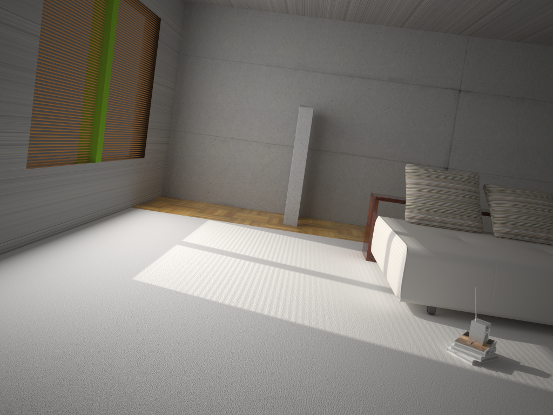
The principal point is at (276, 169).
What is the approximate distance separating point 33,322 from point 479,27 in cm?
660

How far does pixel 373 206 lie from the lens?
5.21 metres

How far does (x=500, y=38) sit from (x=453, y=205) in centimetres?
366

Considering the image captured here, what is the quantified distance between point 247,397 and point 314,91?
5.87m

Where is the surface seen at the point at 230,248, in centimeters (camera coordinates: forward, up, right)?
(493, -82, -47)

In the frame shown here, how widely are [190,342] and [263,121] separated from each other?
5.26 m

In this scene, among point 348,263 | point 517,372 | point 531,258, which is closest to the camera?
point 517,372

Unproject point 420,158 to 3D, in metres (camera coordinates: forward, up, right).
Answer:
(7.49, 0.18, 2.26)

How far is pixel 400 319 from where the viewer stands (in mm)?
3515

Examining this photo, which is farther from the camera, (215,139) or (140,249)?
(215,139)

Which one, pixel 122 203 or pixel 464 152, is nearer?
pixel 122 203

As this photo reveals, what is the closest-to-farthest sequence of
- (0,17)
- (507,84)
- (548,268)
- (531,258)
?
1. (0,17)
2. (548,268)
3. (531,258)
4. (507,84)

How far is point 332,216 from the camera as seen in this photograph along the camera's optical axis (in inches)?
301

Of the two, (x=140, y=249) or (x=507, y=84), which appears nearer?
(x=140, y=249)

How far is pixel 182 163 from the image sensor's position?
7.76 meters

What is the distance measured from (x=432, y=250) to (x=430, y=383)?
4.11 feet

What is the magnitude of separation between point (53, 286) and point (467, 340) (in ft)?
8.96

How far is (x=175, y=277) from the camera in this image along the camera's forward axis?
3.77 metres

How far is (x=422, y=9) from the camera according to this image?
633cm

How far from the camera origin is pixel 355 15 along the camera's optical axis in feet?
23.1

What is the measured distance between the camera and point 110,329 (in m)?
2.69

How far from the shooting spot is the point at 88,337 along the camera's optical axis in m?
2.56

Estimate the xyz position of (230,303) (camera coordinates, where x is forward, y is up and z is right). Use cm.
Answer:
(336, -95, -32)
